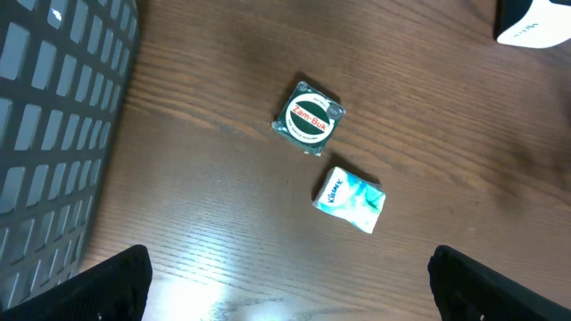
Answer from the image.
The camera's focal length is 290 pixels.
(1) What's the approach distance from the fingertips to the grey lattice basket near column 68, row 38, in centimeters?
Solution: 12.0cm.
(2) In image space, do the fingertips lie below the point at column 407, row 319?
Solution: No.
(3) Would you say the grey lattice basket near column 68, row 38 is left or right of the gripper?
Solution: Left.
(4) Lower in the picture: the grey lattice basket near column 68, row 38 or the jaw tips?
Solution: The jaw tips.
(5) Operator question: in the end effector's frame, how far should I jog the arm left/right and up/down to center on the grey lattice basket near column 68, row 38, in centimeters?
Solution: Left 13.4cm, up 6.2cm.
